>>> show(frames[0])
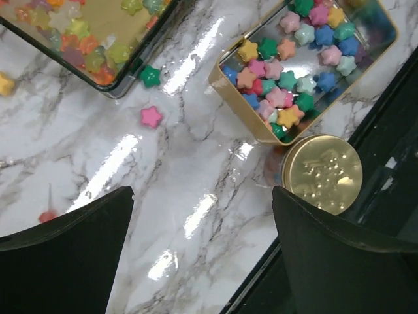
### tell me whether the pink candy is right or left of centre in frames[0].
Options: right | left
right

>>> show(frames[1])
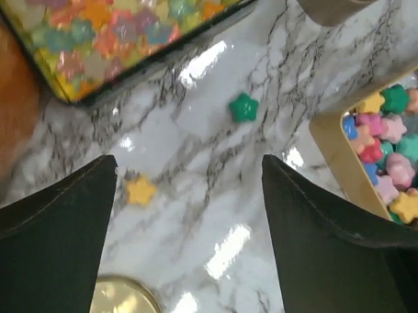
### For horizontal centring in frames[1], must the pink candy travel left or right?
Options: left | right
left

